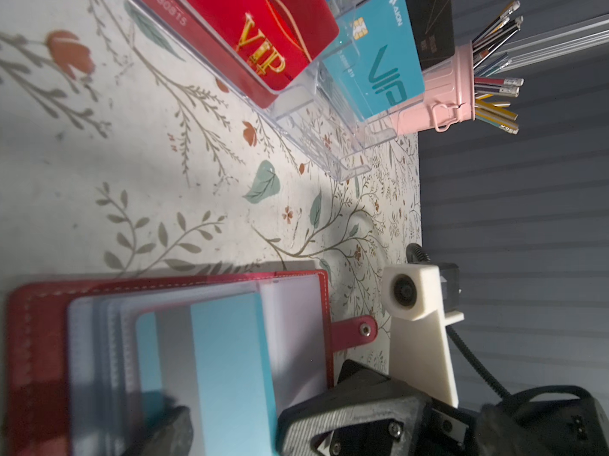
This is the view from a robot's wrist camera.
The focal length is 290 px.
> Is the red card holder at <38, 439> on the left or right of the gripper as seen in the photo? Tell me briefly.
Horizontally, the red card holder at <38, 439> is offset from the gripper to the left.
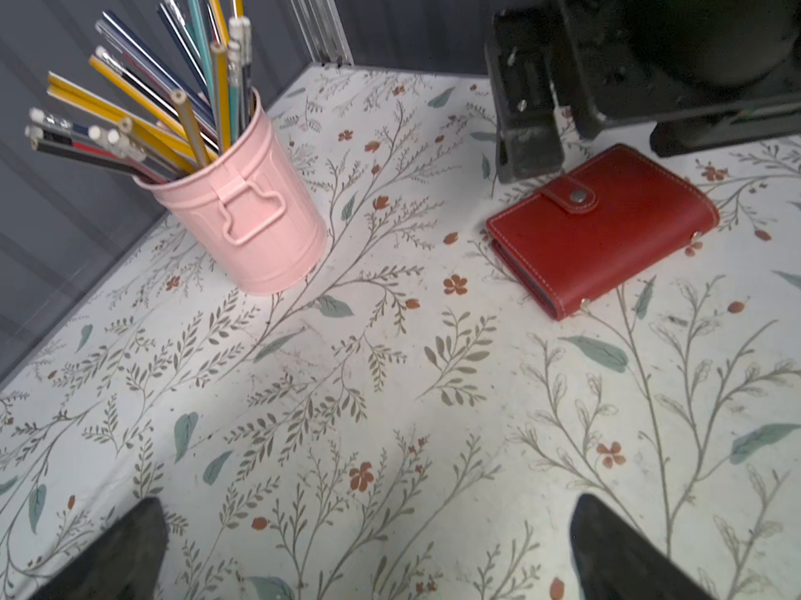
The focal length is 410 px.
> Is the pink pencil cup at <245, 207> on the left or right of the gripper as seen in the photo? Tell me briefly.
Horizontally, the pink pencil cup at <245, 207> is offset from the gripper to the left.
